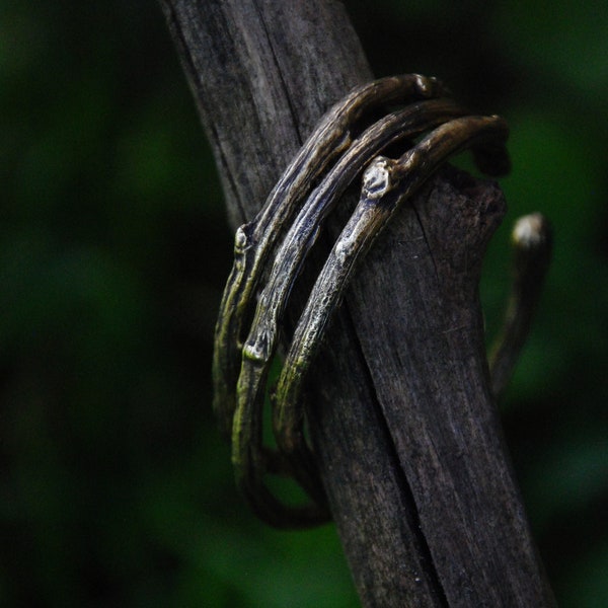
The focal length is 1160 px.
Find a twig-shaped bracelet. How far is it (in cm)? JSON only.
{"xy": [335, 273], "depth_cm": 14.1}
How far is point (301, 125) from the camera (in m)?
0.15
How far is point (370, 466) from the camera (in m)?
0.15
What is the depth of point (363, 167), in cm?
14.3
